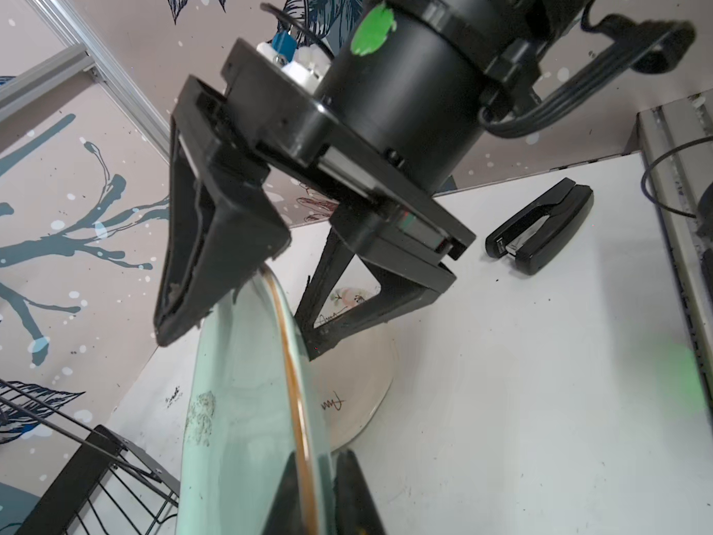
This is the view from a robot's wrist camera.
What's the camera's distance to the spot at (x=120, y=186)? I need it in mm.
621
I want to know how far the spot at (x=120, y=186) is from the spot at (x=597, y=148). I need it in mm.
769
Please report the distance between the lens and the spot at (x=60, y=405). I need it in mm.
522
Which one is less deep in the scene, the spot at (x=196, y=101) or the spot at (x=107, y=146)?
spot at (x=196, y=101)
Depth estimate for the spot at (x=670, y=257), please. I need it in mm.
316
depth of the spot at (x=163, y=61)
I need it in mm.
550
